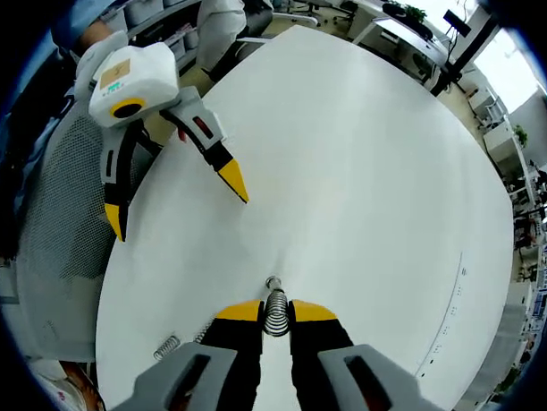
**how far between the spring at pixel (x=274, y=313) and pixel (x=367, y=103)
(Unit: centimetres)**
Roughly 37 cm.

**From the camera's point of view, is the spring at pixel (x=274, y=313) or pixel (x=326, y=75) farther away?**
Pixel (x=326, y=75) is further.

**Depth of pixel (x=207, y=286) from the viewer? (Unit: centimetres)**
20 cm, roughly.

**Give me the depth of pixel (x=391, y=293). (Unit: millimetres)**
207 mm from the camera.

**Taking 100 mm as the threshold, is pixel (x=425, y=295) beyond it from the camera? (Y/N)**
Y

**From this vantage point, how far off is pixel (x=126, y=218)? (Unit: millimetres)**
Its depth is about 165 mm.

